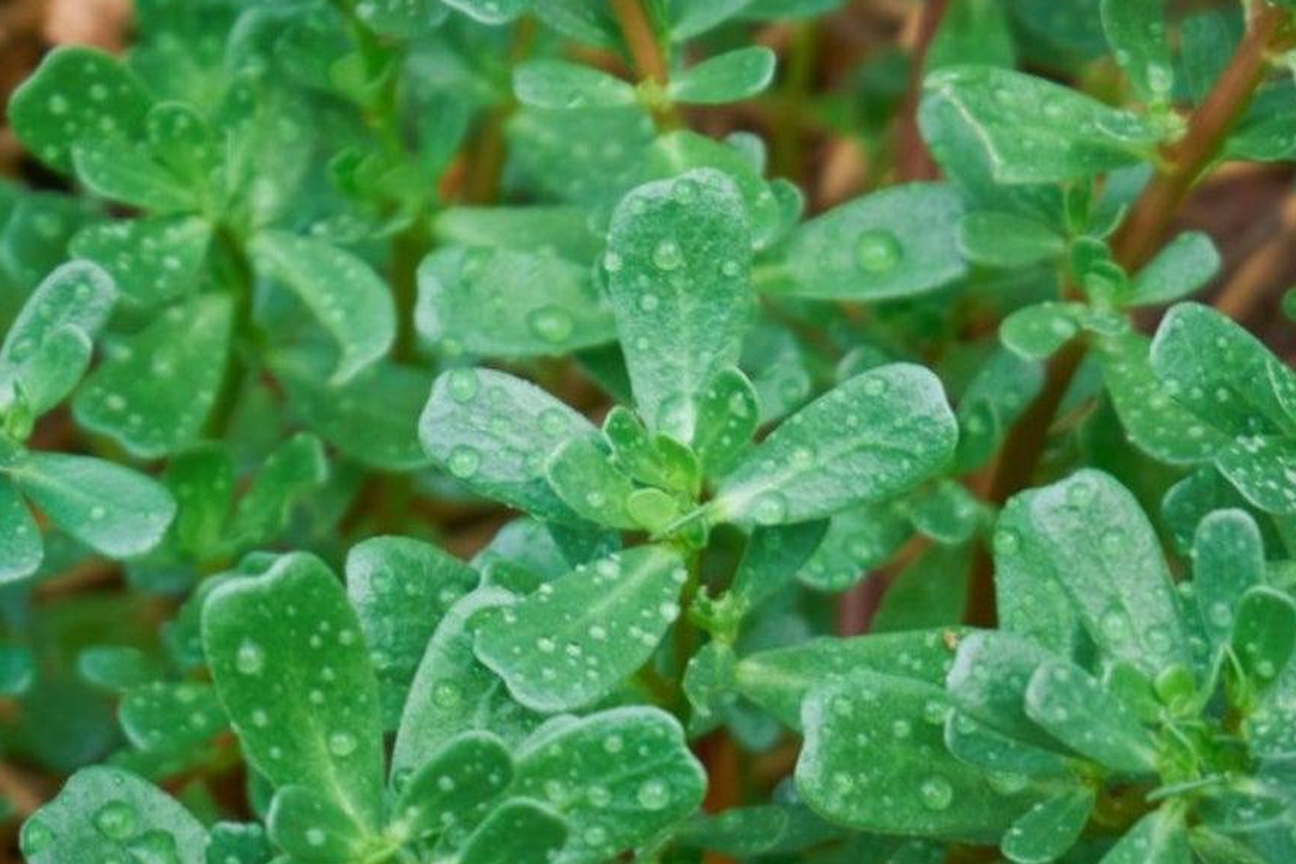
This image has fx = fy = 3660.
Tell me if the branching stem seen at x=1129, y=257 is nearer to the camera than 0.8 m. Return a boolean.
True
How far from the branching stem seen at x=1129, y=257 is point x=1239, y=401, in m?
About 0.038 m.
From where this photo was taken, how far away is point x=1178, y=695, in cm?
About 28.2 cm.
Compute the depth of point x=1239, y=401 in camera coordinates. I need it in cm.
About 30.3 cm.
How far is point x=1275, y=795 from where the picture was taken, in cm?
About 27.8 cm.
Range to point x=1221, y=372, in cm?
About 30.1 cm.
